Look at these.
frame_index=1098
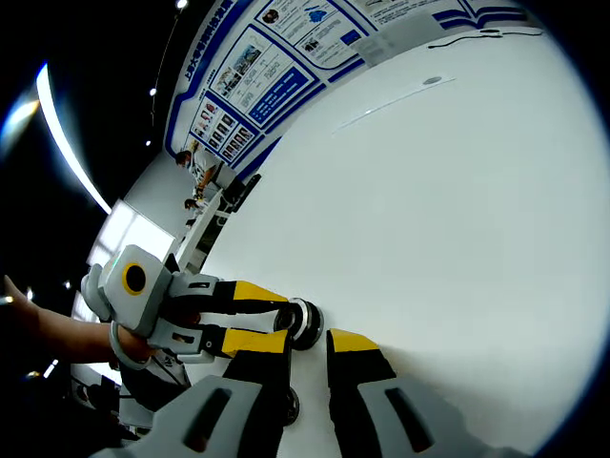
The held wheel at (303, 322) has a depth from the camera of 13.8 centimeters.
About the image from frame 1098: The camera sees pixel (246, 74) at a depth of 178.4 centimeters.
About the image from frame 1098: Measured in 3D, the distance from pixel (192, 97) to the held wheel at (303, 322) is 354.6 centimeters.
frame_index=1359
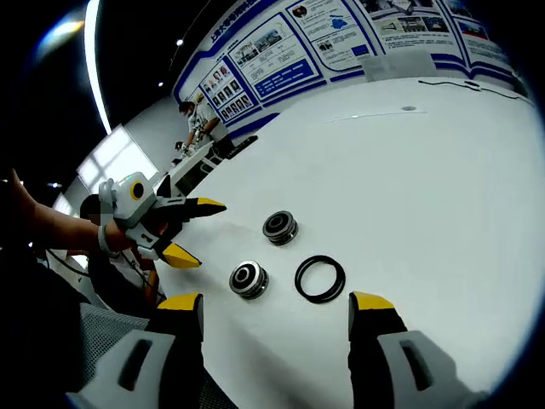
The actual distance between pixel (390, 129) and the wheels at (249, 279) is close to 35.6 centimeters.
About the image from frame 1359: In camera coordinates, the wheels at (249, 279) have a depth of 17.4 centimeters.
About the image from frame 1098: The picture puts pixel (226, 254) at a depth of 44.0 centimeters.
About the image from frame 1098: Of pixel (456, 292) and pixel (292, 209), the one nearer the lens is pixel (456, 292).
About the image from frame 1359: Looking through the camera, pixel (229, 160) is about 66.3 centimeters away.
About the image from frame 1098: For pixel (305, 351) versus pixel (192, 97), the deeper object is pixel (192, 97).
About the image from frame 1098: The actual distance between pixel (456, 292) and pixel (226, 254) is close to 44.6 centimeters.
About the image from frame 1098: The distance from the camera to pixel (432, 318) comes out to 9.5 centimeters.
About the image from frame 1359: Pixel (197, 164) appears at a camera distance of 207.3 centimeters.
